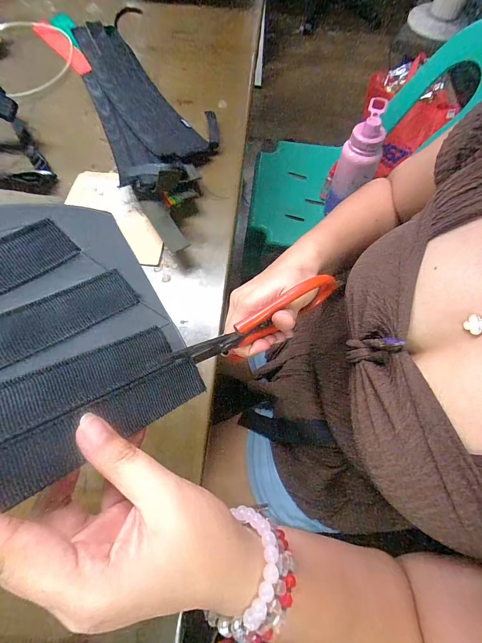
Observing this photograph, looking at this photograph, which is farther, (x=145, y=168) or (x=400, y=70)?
(x=400, y=70)

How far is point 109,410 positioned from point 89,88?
61.0 cm

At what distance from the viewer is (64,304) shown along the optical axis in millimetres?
164

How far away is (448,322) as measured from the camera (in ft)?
0.636

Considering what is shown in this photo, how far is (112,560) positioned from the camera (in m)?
0.117

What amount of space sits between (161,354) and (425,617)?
0.862 ft

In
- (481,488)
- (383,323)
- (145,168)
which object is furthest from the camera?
(145,168)

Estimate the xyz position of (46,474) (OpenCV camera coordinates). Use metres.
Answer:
(-0.089, 0.070, 0.132)

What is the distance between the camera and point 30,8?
0.703 meters

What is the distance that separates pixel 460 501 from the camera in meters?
0.167

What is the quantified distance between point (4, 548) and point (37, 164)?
559 millimetres

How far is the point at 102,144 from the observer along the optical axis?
19.34 inches

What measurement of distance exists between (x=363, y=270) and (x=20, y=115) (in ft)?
2.042

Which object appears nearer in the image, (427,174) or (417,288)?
(417,288)

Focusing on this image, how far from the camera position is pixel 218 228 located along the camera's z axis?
17.07 inches

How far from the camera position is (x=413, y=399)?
0.635 ft

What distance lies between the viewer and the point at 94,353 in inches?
6.43

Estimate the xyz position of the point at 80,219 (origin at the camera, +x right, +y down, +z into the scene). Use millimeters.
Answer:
(-103, -66, 185)

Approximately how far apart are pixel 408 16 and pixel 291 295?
2.028 m

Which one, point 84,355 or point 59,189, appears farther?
point 59,189

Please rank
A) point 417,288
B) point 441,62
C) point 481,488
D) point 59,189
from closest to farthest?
point 481,488 < point 417,288 < point 59,189 < point 441,62

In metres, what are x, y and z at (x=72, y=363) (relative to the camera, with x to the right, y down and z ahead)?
(-0.091, 0.023, 0.156)

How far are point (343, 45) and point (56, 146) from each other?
157.1 cm
